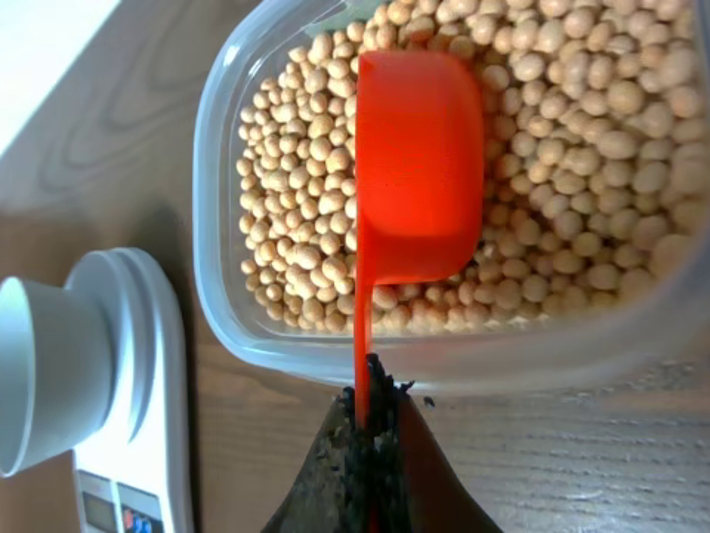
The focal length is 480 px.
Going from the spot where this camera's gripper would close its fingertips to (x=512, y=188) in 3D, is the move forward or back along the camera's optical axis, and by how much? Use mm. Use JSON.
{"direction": "forward", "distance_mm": 27}

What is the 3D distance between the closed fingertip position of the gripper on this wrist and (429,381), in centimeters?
2.5

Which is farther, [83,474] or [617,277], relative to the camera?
[83,474]

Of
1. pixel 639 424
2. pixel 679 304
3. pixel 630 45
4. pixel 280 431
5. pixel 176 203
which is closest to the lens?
pixel 679 304

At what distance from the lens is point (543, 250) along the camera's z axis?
11.8cm

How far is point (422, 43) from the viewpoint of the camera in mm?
136

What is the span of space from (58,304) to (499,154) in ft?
0.91

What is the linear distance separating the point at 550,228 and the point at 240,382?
209mm

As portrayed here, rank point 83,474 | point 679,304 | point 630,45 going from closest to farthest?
point 679,304, point 630,45, point 83,474

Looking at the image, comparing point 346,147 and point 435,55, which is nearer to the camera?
point 435,55

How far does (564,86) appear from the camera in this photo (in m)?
0.11

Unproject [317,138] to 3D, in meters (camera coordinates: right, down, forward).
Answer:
(-0.012, -0.041, 0.155)

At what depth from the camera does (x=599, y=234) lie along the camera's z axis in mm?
108

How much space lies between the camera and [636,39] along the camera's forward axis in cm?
10.1

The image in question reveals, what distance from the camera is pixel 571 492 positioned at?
0.499 feet

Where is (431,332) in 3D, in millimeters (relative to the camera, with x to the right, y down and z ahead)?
(21, 18, 134)

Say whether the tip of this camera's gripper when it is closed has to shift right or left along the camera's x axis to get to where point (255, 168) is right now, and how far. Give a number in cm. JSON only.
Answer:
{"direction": "left", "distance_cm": 3.7}

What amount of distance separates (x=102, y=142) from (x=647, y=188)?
0.46 m

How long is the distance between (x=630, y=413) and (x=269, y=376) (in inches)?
6.81

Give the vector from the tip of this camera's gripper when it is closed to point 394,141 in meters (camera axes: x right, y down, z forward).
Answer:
(0.008, -0.061, 0.009)

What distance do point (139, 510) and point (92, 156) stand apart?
32.3 centimetres

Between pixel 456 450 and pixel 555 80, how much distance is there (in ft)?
0.43

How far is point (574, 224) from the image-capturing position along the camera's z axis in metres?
0.11

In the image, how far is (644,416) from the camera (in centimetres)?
13.9

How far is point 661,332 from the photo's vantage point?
3.13 inches

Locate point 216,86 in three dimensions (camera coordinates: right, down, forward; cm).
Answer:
(-4.9, -6.4, 17.0)

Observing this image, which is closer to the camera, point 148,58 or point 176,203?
point 176,203
